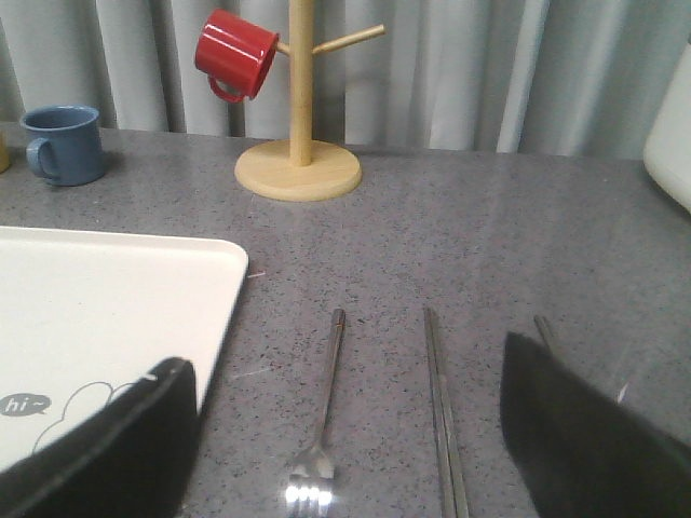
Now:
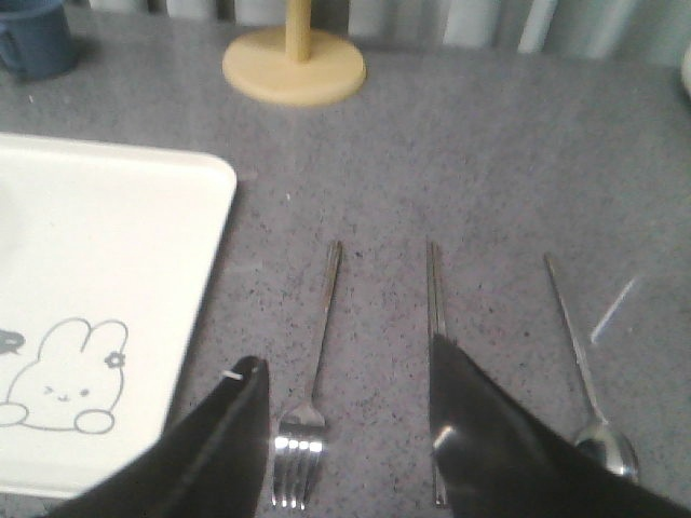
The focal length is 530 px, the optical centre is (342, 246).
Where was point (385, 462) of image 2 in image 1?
[395, 506]
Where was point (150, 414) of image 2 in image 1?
hidden
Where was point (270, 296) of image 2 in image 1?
[279, 358]
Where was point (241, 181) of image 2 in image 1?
[251, 263]
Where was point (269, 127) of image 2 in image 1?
[276, 218]
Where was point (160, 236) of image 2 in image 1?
[178, 310]
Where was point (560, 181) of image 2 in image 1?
[544, 255]
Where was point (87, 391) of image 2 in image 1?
hidden
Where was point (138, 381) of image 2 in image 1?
hidden
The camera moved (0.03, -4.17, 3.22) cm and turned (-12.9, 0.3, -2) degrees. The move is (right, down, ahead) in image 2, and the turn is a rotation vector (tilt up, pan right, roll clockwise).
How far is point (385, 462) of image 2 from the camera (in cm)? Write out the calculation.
Match in image 1: (395, 506)
Lens distortion: small
With the camera's turn undone = (395, 506) rotated by (12.9, -0.3, 2) degrees = (382, 372)
Disparity in y = 372 − 462 = -90 px
Pixels from centre = 372 − 246 = 126 px
Depth = (focal length × move down − pixels from centre × move ahead) ÷ disparity = (530 × (-4.17) − 126 × 3.22) ÷ (-90) = (-2210.1 − 405.72) ÷ (-90) = -2615.82 ÷ (-90) = 29.1 cm
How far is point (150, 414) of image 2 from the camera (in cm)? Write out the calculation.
Match in image 1: hidden, so can't triangulate
Depth ≈ 29.3 cm
